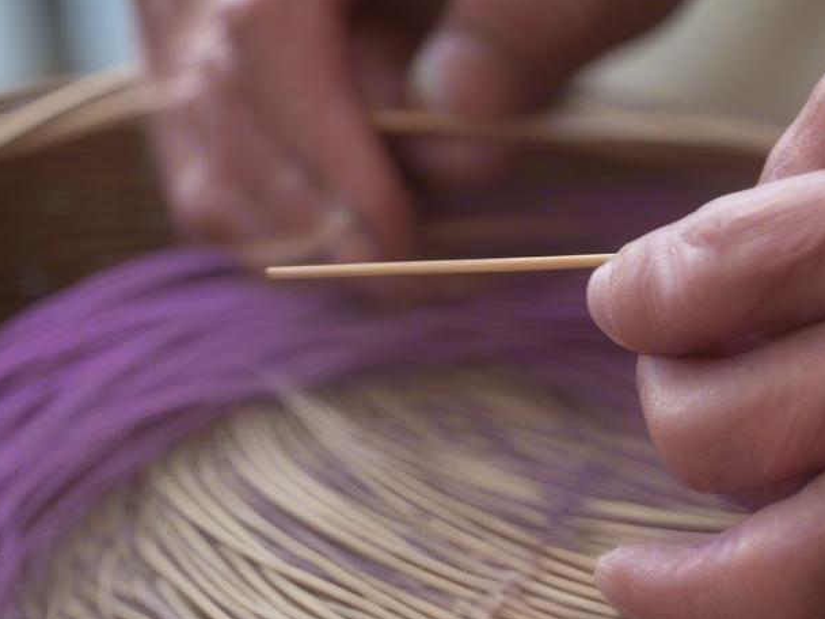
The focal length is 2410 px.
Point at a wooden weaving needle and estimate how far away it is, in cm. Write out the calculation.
Position in the image: (441, 266)
Edge pixels: (266, 274), (611, 255)
Span in pixels = √((611 − 266)² + (274 − 255)²) = 346 px
Physical span ≈ 5.0 cm
Depth = focal length × physical span / span in pixels = 2410 × 5.0 / 346 = 34.8 cm
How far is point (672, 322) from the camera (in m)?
0.323
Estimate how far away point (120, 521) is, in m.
0.398
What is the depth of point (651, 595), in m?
0.335
